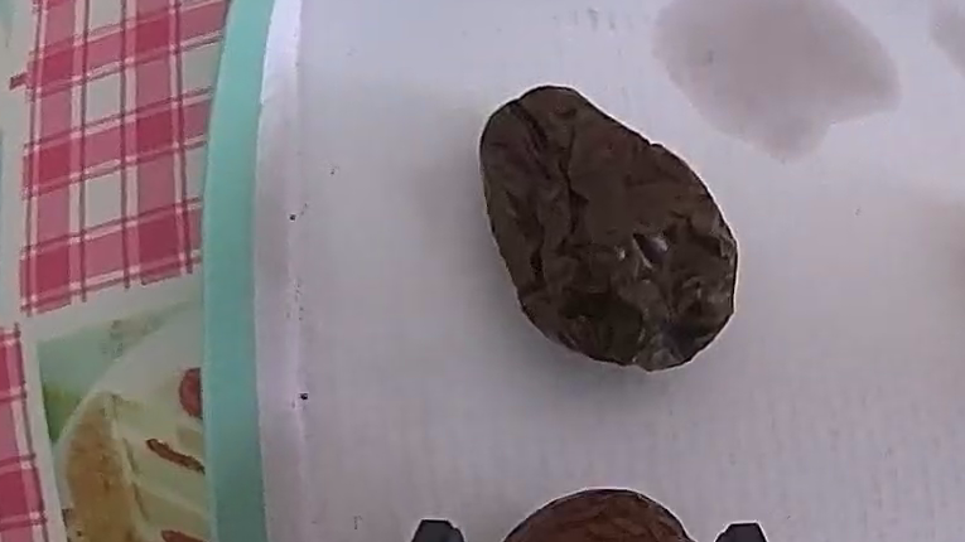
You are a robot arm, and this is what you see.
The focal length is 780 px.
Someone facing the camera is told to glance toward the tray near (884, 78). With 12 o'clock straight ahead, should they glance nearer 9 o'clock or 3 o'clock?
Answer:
9 o'clock
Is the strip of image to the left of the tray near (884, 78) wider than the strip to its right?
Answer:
Yes
